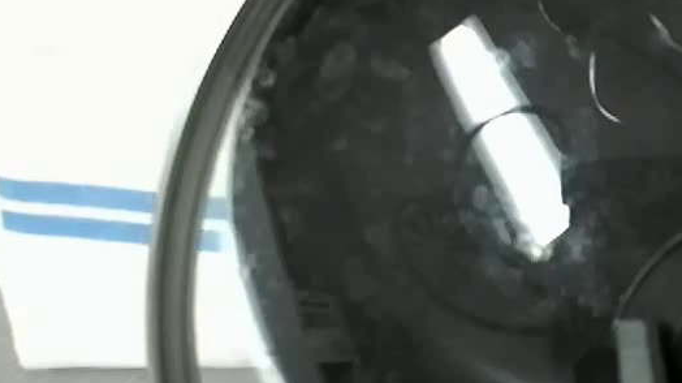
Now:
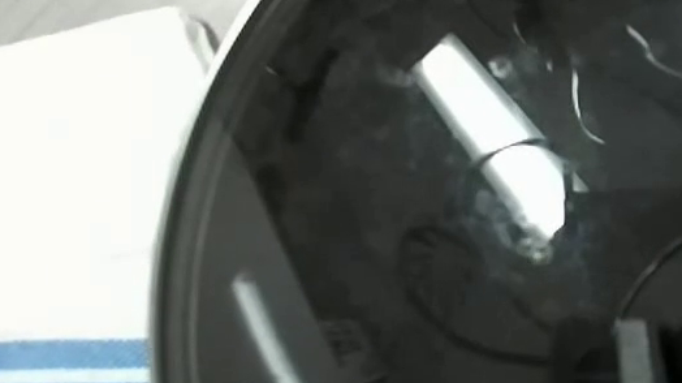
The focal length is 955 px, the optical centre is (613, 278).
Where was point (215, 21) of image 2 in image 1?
out of view
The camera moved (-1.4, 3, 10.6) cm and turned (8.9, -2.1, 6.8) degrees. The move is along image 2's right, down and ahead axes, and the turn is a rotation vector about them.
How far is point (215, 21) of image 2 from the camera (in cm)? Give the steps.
Match in image 1: out of view, so can't triangulate
Depth by eye ≈ 31.0 cm
